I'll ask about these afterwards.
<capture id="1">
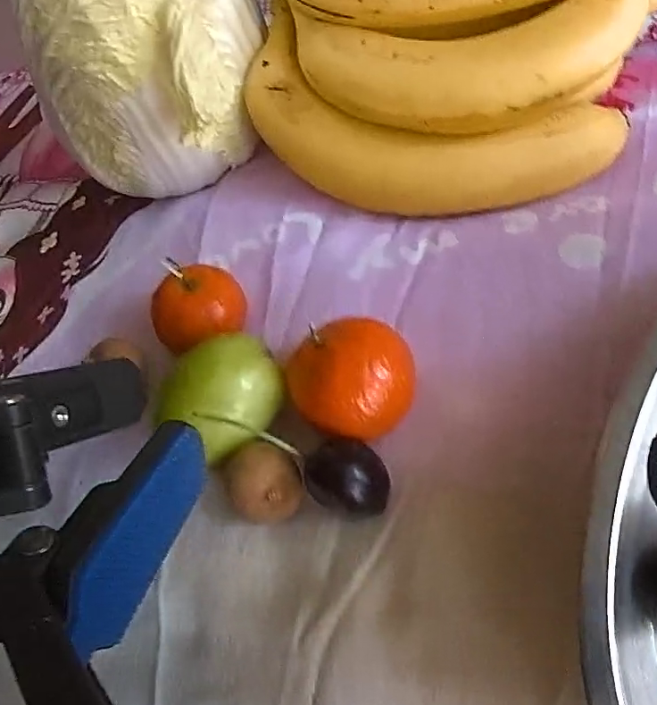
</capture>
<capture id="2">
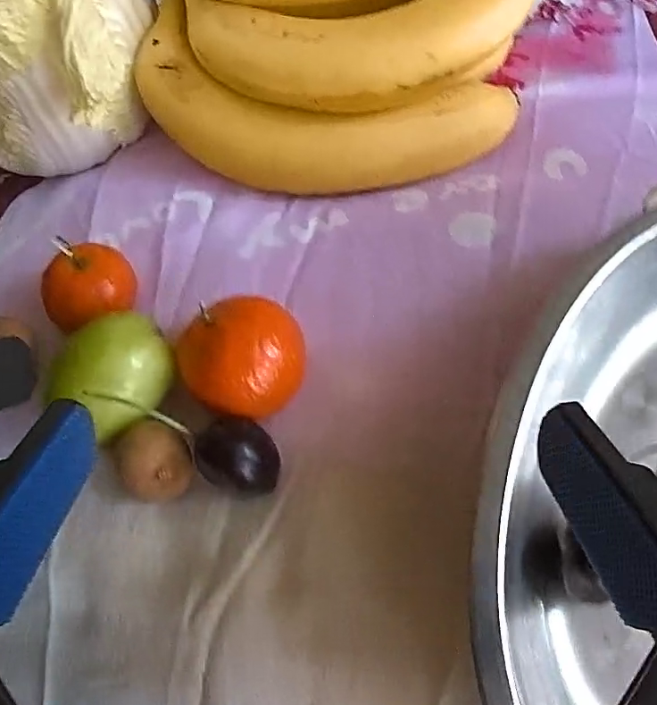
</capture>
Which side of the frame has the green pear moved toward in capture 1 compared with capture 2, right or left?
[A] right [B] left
[A] right
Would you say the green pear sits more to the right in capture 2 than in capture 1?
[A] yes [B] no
[B] no
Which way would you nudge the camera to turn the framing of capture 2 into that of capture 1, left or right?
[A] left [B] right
[A] left
